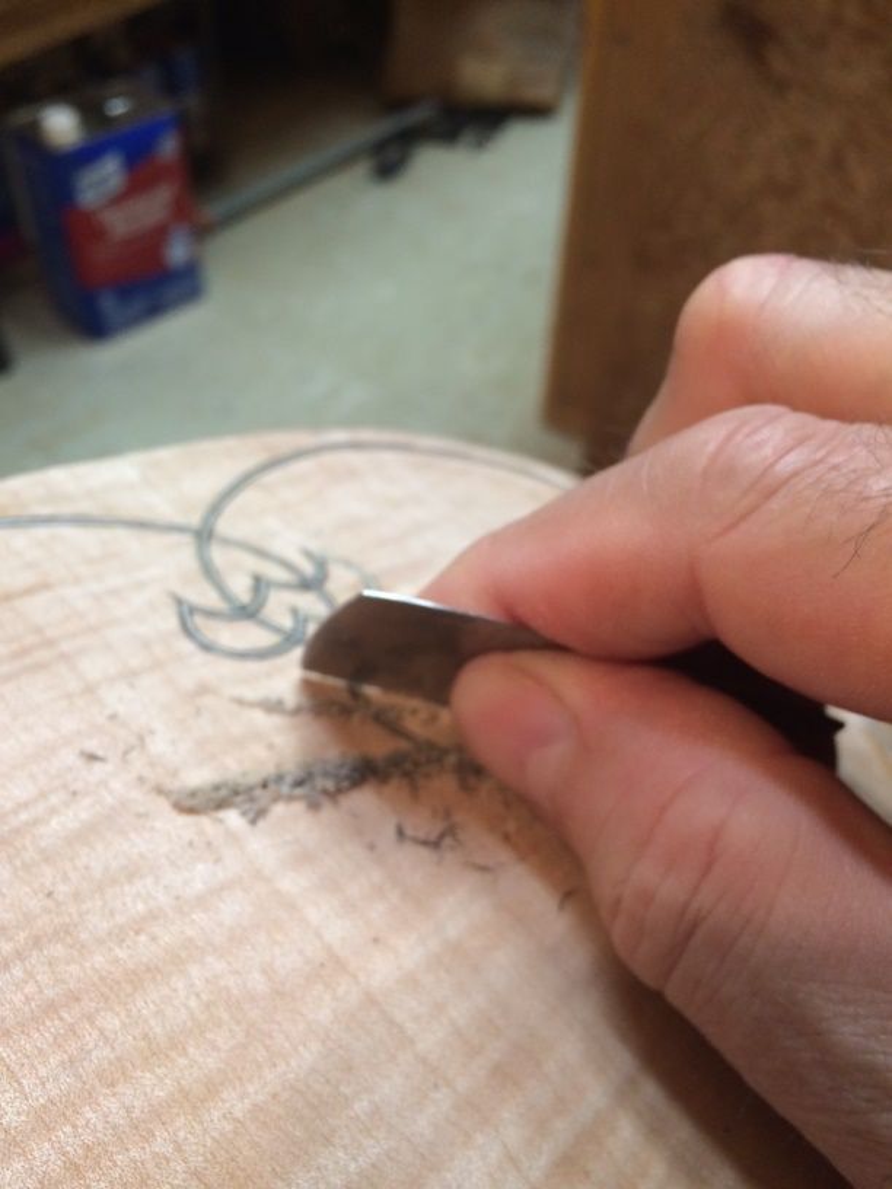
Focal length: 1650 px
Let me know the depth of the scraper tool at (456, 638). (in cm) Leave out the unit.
21.9
